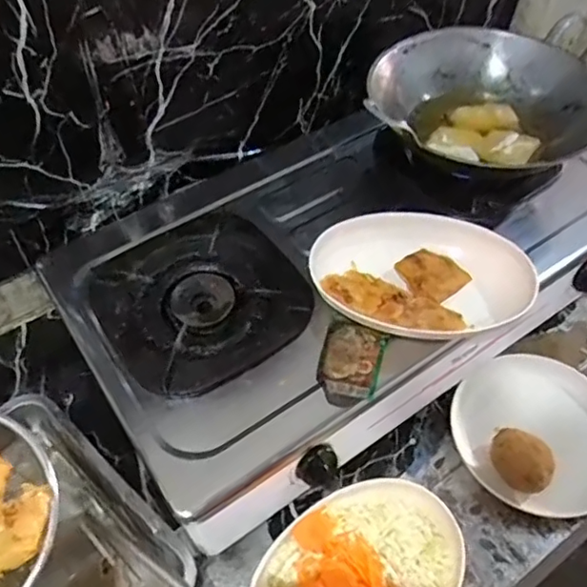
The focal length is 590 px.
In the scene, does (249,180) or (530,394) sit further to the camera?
(249,180)

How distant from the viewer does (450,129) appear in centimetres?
76.9

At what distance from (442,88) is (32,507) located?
731 mm

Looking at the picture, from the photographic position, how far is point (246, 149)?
0.81 metres

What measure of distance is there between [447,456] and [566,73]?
51.7cm

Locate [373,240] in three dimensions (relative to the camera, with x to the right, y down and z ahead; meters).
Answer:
(0.090, -0.060, 0.662)

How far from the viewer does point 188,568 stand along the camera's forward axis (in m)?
0.57

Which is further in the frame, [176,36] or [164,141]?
[164,141]

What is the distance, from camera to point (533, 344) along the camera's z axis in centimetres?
77.9

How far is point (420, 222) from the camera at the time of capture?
650 mm

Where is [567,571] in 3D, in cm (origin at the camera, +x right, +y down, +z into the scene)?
(63.0, 63.9, 134.9)

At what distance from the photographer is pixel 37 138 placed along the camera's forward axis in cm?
63.9

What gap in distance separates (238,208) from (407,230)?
217mm

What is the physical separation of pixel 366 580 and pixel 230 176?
537 mm

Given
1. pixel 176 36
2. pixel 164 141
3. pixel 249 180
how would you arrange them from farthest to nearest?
pixel 249 180 > pixel 164 141 > pixel 176 36

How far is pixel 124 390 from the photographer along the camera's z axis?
59.7 cm

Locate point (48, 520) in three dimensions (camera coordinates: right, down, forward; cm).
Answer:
(-18.2, 16.8, 43.5)

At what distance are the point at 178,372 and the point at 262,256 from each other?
0.585ft

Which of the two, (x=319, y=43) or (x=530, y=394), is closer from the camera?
(x=530, y=394)

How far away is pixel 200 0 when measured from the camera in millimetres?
647

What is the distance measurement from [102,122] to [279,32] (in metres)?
0.24

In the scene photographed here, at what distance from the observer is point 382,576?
562mm

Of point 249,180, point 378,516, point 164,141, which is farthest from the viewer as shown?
point 249,180
